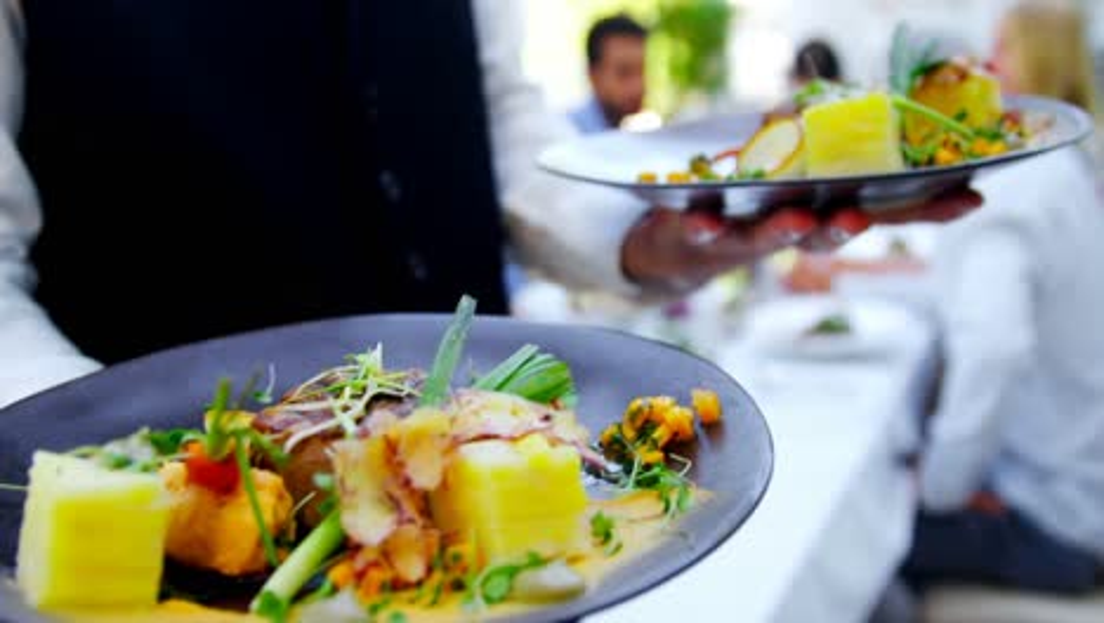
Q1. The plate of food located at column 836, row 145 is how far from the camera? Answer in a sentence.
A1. The camera is 0.814m from the plate of food located at column 836, row 145.

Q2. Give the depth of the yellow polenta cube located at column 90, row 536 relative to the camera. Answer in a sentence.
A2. The depth is 0.526m.

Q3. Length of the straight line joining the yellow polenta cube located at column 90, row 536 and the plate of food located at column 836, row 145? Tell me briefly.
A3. Close to 0.428m.

